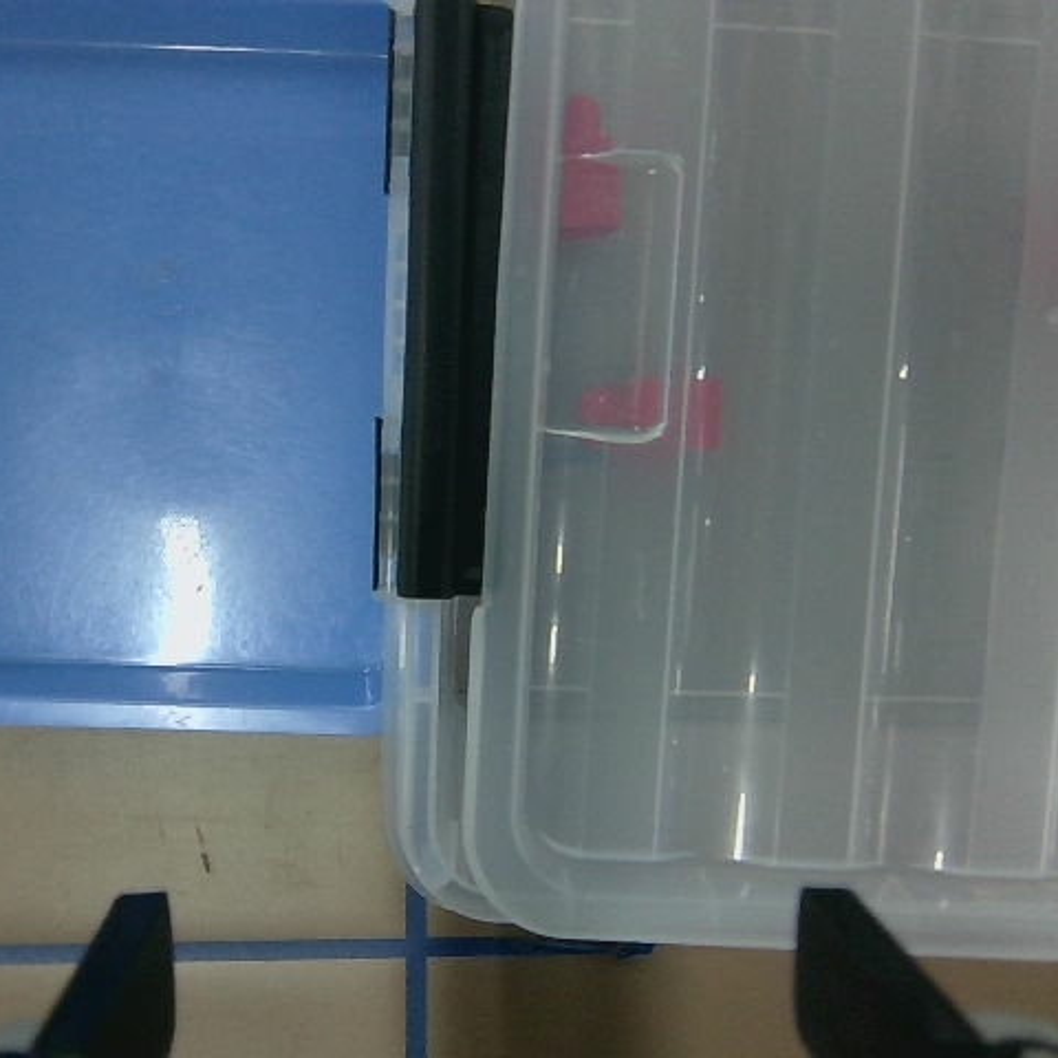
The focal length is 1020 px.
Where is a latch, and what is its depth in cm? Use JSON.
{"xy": [439, 309], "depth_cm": 29.9}
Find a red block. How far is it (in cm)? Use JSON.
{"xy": [649, 406], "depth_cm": 33.1}
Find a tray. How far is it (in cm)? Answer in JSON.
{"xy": [144, 375], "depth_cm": 46.7}
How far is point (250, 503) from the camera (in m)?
0.473
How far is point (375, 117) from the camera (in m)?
0.460
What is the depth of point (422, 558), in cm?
30.1
